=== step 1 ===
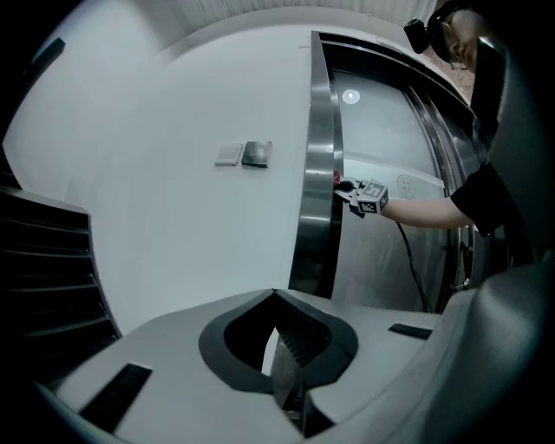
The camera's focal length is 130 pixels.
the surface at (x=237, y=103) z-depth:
45 centimeters
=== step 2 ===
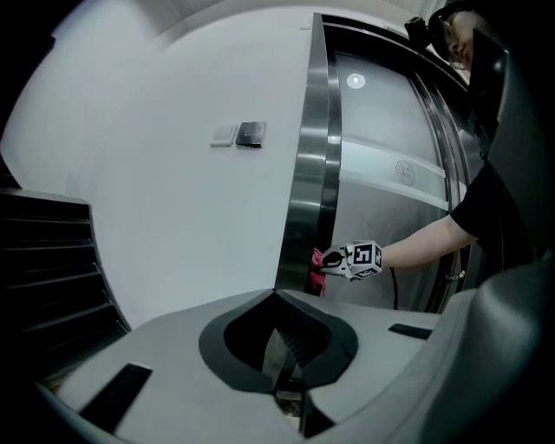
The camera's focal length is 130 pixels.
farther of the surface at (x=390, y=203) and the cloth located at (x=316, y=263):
the surface at (x=390, y=203)
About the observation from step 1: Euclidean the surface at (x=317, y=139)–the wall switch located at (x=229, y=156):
28 centimeters
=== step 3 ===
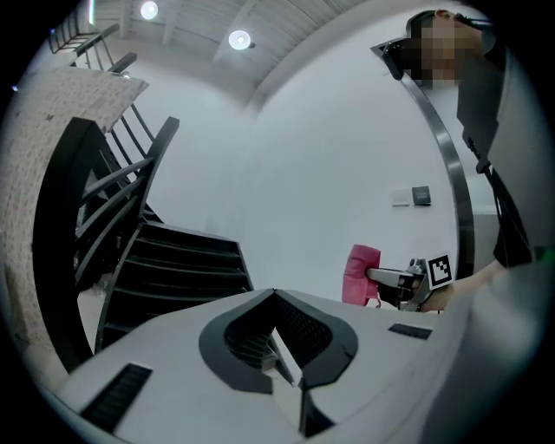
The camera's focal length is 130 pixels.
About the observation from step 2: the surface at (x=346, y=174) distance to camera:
48 centimeters
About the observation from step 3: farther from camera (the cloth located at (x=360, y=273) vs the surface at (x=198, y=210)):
the surface at (x=198, y=210)
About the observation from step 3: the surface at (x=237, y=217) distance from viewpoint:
198 centimeters
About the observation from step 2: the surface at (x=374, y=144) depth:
47 centimeters
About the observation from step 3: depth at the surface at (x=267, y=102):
258 centimeters
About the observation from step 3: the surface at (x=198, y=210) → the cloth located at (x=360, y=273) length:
265 centimeters
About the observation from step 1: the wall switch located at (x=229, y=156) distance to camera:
40 centimeters
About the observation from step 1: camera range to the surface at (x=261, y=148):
38 centimeters
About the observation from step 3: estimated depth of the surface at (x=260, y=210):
148 centimeters
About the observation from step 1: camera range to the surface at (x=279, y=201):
35 centimeters
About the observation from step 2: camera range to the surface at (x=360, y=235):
47 centimeters
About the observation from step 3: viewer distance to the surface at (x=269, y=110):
229 centimeters
